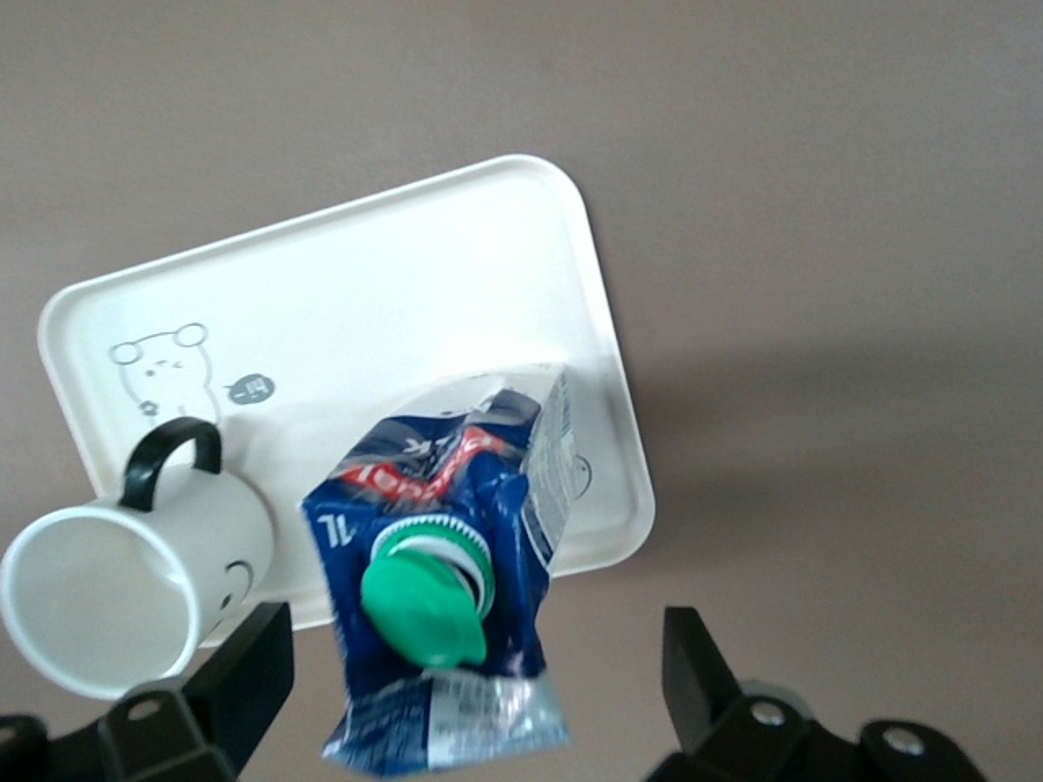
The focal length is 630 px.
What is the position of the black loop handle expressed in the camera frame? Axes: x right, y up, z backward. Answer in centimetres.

(-17.2, -1.9, -30.7)

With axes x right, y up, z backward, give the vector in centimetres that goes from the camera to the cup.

(-21.9, -10.1, -33.5)

